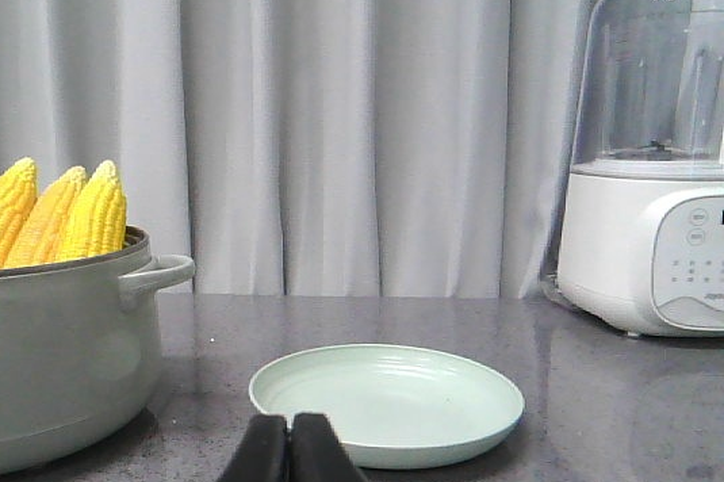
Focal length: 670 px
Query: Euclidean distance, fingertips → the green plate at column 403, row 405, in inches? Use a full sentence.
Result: From the fingertips, the distance to the green plate at column 403, row 405 comes to 15.7 in.
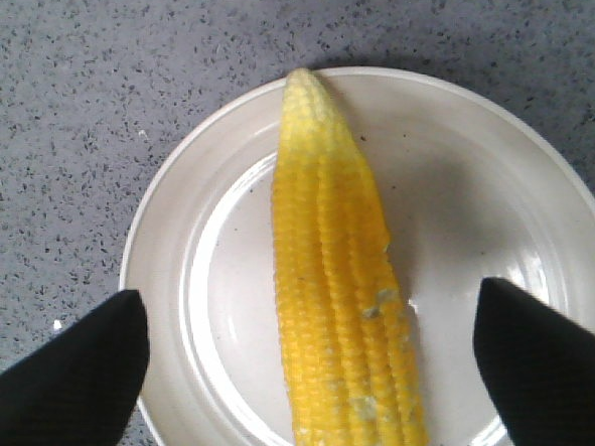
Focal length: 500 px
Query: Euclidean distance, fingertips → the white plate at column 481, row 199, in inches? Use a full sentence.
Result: From the fingertips, the distance to the white plate at column 481, row 199 comes to 4.1 in.
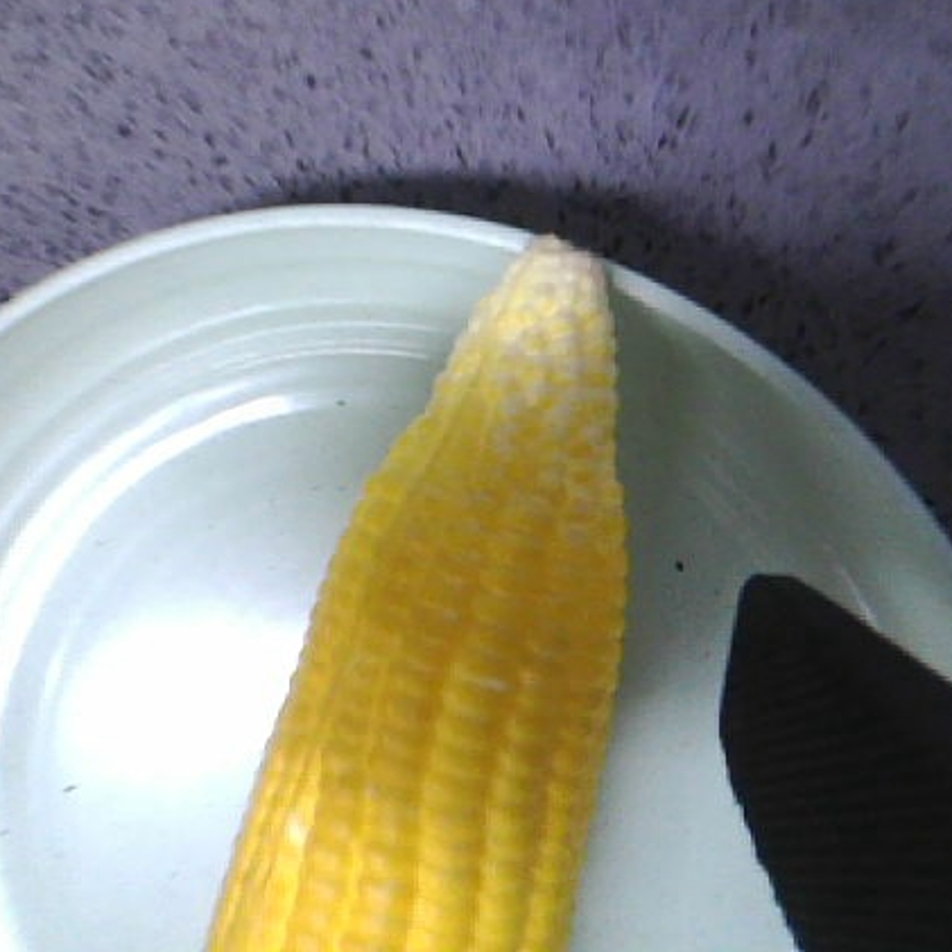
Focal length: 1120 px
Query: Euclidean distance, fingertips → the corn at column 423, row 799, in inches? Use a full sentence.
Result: From the fingertips, the distance to the corn at column 423, row 799 comes to 1.1 in.
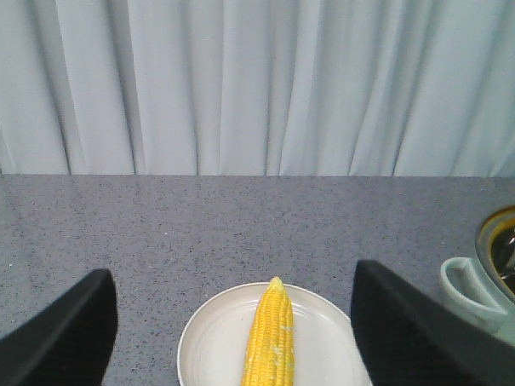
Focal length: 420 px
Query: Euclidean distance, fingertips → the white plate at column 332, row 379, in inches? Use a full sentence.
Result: From the fingertips, the distance to the white plate at column 332, row 379 comes to 14.2 in.
